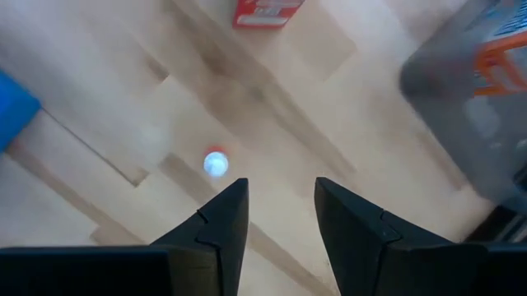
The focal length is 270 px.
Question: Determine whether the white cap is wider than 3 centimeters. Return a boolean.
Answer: False

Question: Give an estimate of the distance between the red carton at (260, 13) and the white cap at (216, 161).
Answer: I'd say 10.8 centimeters.

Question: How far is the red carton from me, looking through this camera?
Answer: That's 18.5 centimeters.

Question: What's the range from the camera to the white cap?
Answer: Roughly 19.0 centimeters.

